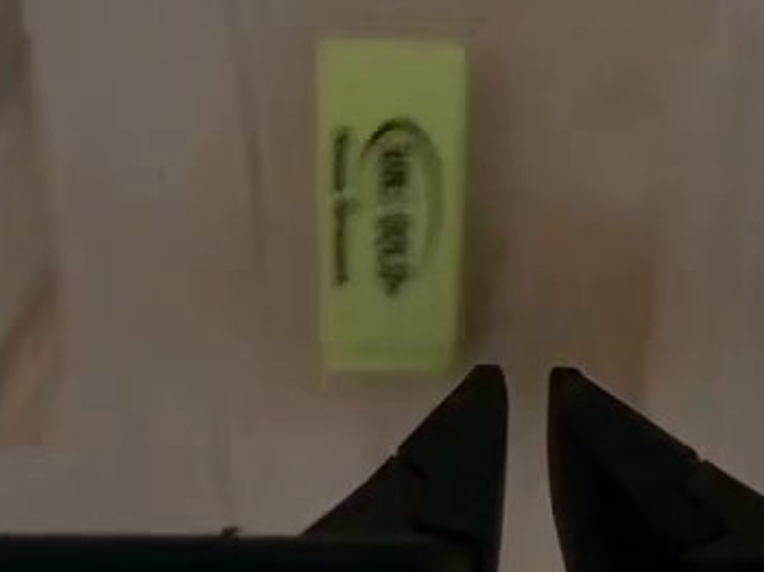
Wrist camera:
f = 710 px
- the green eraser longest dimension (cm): 5.0
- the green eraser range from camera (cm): 10.4
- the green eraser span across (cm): 2.1
